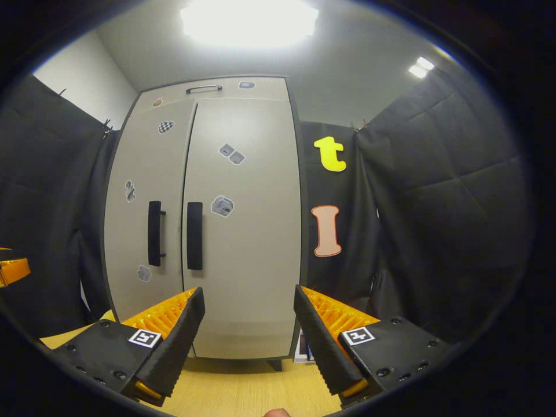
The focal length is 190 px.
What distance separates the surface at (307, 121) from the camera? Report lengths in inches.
Around 44 inches.
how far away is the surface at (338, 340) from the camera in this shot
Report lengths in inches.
Depth: 3 inches.
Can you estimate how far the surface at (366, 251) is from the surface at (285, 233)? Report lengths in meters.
approx 0.81 meters
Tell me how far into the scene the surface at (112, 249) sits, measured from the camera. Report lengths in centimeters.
The depth is 31 centimeters.
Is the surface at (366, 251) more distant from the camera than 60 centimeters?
Yep.
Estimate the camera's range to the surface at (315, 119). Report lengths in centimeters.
112 centimeters, roughly.
